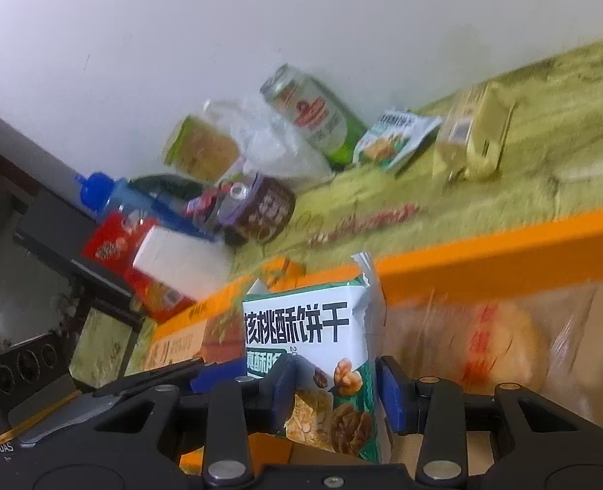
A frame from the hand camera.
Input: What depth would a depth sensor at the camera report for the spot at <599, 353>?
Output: 6.2 inches
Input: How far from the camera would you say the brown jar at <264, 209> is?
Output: 21.2 inches
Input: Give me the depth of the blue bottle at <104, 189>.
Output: 25.0 inches
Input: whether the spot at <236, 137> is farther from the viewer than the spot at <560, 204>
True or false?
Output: true
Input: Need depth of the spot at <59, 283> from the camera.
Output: 144.1 inches
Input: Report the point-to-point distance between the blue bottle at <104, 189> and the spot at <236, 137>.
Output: 12.8 inches
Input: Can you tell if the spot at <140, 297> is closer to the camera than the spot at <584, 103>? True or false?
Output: false
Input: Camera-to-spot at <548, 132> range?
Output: 10.9 inches
